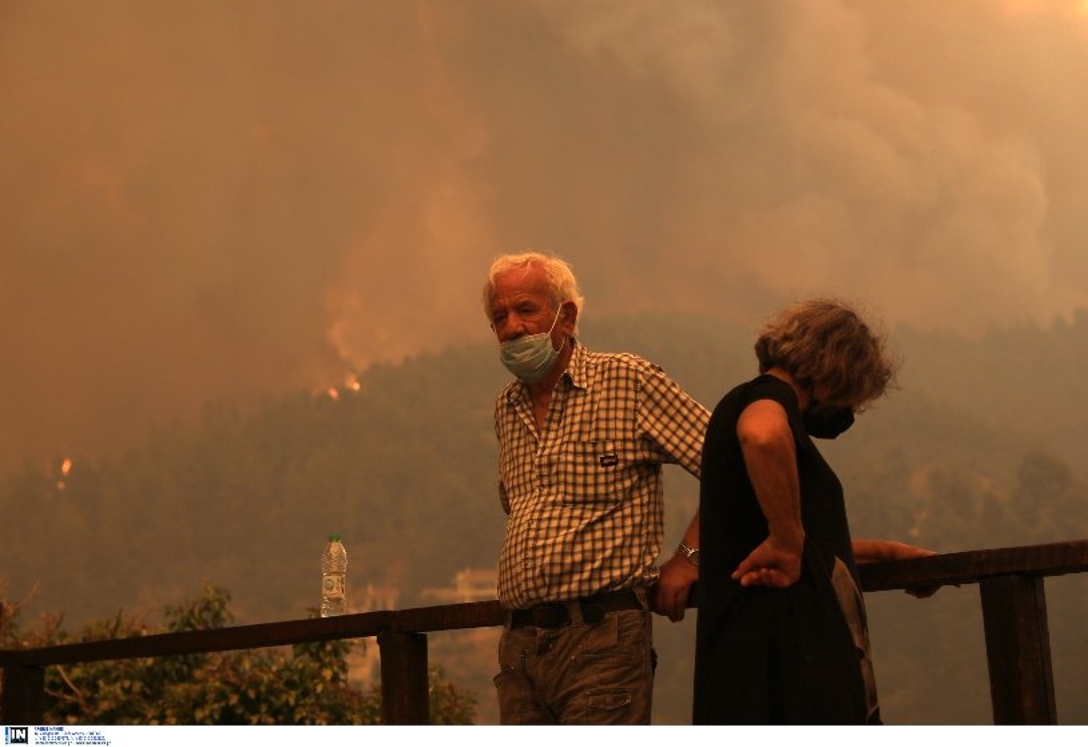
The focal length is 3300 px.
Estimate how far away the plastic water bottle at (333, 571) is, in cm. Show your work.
Opposite edges: (334, 534), (333, 616)
Real span ≈ 21.4 cm
Apparent span = √((334 − 333)² + (616 − 534)²) = 82 px
Distance from the camera = focal length × real span / apparent span = 3300 × 21.4 / 82 = 861.2 cm
